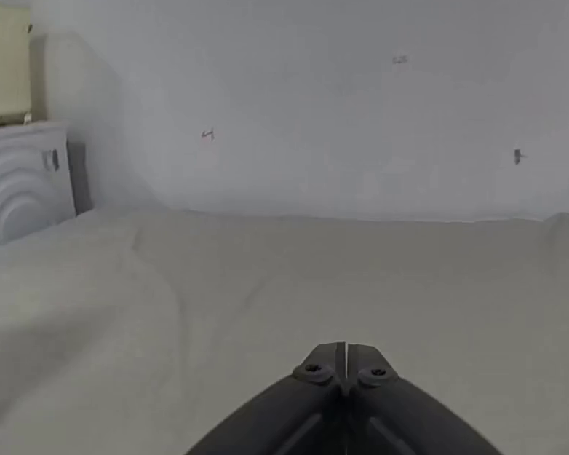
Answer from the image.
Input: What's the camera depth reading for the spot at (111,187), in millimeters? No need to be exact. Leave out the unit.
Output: 1608
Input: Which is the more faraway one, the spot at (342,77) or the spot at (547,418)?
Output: spot at (342,77)
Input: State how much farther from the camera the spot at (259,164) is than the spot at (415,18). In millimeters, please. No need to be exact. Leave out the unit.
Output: 304
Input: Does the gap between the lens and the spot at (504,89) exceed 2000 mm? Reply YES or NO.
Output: NO.
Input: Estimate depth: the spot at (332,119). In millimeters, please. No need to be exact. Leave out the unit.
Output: 1188
